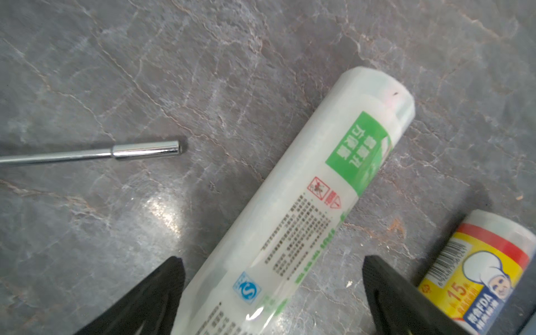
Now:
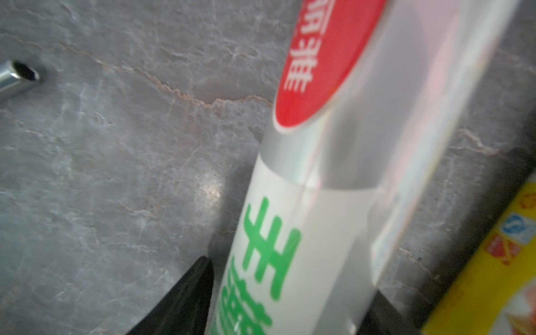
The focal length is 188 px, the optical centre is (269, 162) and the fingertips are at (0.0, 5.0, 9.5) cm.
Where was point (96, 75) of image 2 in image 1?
[221, 160]
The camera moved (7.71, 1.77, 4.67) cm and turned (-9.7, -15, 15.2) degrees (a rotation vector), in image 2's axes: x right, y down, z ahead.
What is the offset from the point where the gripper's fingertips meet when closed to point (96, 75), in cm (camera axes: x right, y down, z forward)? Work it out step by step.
Same point in image 1: (221, 160)
Lens distortion: small
With the camera's turn undone = (221, 160) rotated by (9.7, 15, -15.2) degrees = (267, 135)
Disparity in x = 267 - 96 = 171 px
Pixels from centre = 267 - 269 = -2 px
Depth = (focal length * move right - pixels from centre * move ahead) / disparity = (188 * 7.71 - (-2) * 4.67) / 171 = (1449.48 - (-9.34)) / 171 = 1458.82 / 171 = 8.5 cm
Right of the camera ≈ -7.9 cm
Down from the camera ≈ -3.7 cm
Offset = (right, down, depth) - fingertips = (-7.9, -3.7, 8.5) - (0.0, 5.0, 9.5) = (-7.9, -8.7, -1.0) cm
Between the fingers? no
